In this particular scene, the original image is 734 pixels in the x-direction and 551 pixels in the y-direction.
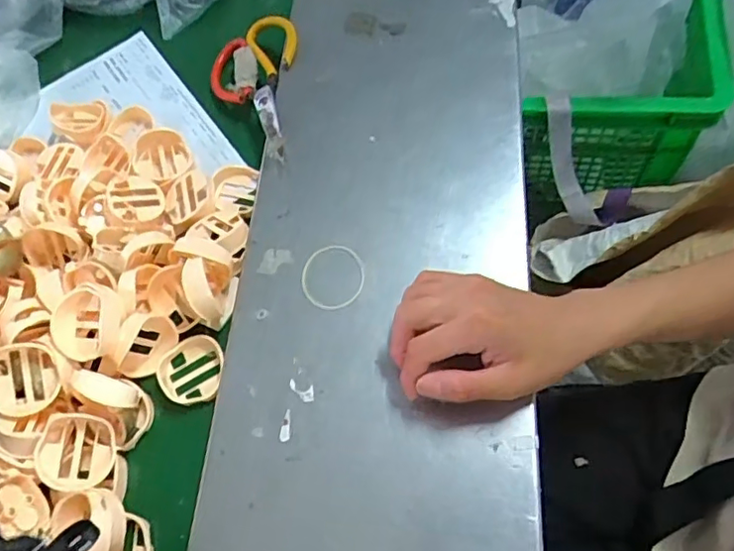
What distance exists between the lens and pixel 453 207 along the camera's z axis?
1.687ft

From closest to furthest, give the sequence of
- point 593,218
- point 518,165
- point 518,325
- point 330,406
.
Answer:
point 518,325 < point 330,406 < point 518,165 < point 593,218

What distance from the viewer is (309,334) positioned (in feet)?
1.54

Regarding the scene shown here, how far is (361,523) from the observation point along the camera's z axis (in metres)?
0.41

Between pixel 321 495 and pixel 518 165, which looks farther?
pixel 518 165

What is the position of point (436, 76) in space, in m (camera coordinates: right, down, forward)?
(0.065, -0.189, 0.566)

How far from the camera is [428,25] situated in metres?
0.61

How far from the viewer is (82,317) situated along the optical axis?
1.525ft

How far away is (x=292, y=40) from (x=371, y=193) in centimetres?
18.7

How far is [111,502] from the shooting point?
0.42 m

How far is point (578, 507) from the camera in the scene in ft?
1.63

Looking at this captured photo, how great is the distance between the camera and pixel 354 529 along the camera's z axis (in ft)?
1.33

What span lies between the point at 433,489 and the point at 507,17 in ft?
1.52

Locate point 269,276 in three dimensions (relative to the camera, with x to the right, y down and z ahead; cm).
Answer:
(-8.3, 0.1, 49.9)

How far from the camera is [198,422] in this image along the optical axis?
0.47 m

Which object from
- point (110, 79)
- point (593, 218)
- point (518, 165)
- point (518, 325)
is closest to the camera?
point (518, 325)

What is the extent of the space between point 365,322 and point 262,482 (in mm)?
143

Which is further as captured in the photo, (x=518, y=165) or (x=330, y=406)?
(x=518, y=165)

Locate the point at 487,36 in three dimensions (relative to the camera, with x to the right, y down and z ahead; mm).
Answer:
(119, -237, 592)

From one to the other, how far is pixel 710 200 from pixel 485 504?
1.598ft

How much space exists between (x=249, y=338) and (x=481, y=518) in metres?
0.22

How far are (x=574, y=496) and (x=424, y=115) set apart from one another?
1.171ft

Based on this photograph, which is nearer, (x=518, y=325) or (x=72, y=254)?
(x=518, y=325)
